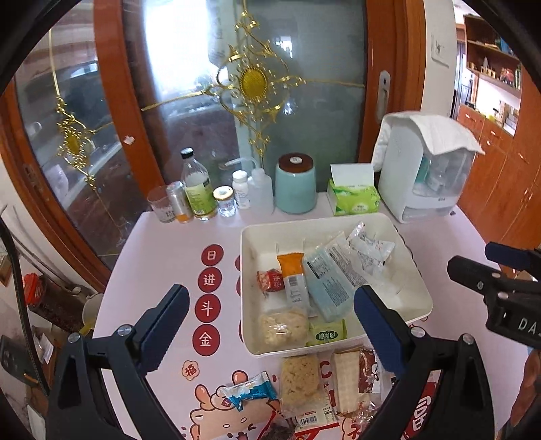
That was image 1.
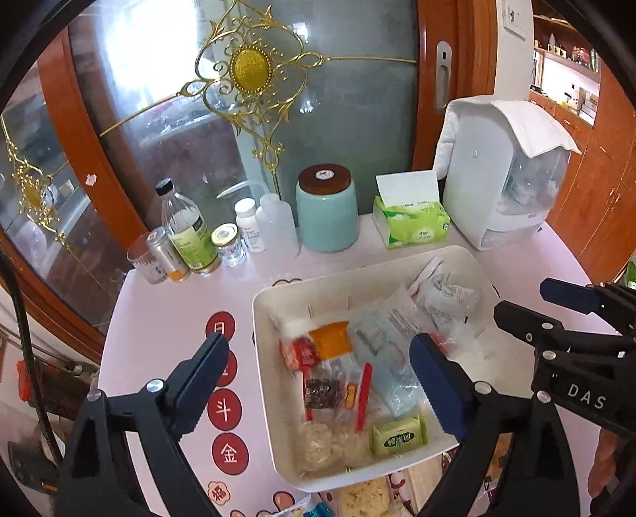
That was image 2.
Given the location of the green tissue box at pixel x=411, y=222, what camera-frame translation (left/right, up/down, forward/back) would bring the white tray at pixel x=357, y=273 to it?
Right by 112 millimeters / up by 86 millimeters / forward by 83 millimeters
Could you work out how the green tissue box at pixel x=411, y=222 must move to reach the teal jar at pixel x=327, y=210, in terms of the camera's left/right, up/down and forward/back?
Left by 148 millimeters / up by 11 millimeters / back by 21 millimeters
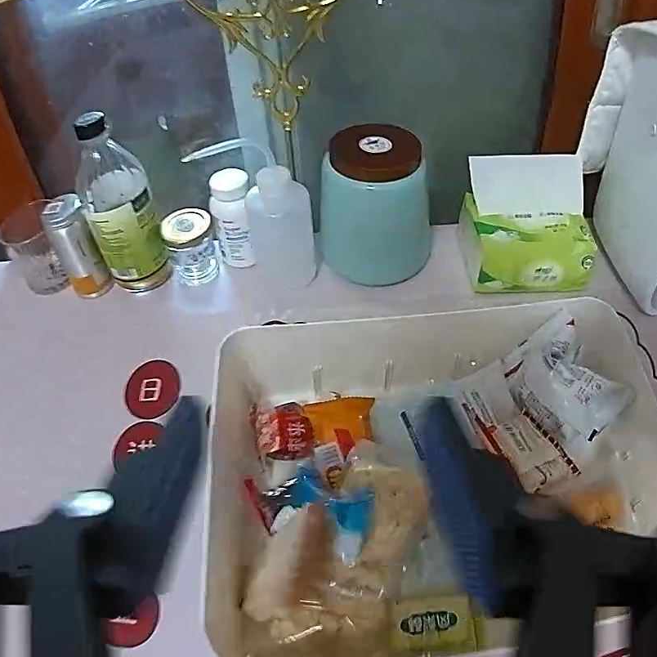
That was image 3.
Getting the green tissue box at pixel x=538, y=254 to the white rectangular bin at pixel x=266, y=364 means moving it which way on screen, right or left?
Left
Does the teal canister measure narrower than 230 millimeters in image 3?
Yes
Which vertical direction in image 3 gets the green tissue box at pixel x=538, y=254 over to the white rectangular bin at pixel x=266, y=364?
Down
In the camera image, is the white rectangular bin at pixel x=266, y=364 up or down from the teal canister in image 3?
Down
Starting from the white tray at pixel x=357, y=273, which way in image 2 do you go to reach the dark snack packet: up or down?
Down
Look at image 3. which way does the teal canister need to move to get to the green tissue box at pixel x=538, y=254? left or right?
Right
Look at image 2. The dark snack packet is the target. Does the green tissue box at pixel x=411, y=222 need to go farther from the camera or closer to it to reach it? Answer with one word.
Closer
